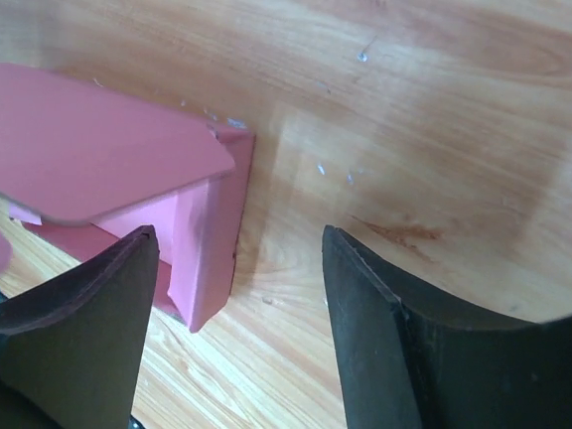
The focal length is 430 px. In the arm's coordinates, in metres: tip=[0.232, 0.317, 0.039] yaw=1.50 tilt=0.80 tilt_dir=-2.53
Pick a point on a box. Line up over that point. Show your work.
Box: pixel (205, 240)
Spot straight below the gripper: (262, 216)
Gap right in the picture ≈ -0.011 m
Gap up in the picture ≈ -0.004 m
Picture right, in the arm's axes = (cos(yaw), sin(yaw)) = (cos(1.50), sin(1.50)) = (0.071, 0.997)
Picture up, in the arm's axes = (-sin(yaw), cos(yaw)) = (-0.997, 0.071)
Move = gap right · picture right + gap up · picture up = -0.011 · (0.071, 0.997) + (-0.004) · (-0.997, 0.071) = (0.003, -0.011) m
Target = tip + move = (0.232, 0.317) + (0.003, -0.011) = (0.235, 0.306) m
Length of the move = √(0.003² + (-0.011)²) = 0.011 m
Lined up to begin with (within 0.02 m)? 0.011 < 0.02, so yes
